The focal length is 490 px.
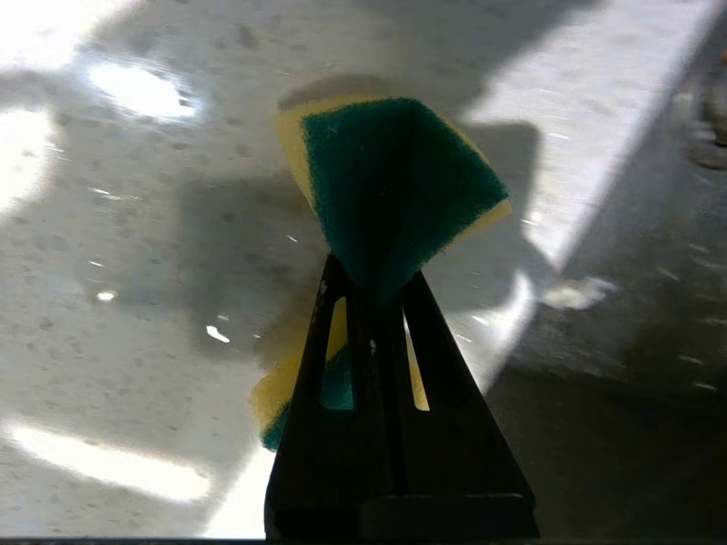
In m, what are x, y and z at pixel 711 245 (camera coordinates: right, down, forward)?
(0.318, -0.025, 0.476)

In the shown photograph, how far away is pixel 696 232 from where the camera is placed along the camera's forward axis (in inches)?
18.37

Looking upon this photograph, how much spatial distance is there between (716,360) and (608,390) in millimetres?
126

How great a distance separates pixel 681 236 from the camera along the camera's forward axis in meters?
0.47

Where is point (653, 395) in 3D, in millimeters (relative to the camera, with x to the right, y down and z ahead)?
(270, 115, 479)

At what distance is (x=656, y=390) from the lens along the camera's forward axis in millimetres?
481

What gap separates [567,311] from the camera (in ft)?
1.45

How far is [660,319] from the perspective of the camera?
476mm

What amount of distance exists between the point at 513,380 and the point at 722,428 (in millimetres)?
190

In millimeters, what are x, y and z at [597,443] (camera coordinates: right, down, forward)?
(188, 139, 410)

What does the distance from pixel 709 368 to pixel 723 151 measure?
209 mm

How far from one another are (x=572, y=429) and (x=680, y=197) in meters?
0.22

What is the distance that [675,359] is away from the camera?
485 mm

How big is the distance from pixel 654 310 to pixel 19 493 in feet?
1.64

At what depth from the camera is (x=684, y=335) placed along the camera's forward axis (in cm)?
48.6

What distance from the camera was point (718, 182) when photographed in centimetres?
44.7

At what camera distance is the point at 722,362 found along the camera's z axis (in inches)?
19.75
